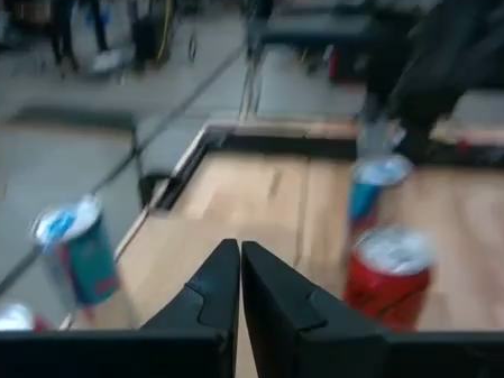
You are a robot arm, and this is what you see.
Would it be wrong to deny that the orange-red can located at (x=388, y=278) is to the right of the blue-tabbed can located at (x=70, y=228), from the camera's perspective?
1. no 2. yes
2
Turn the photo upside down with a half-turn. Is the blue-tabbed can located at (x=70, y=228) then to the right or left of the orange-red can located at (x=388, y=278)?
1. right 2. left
1
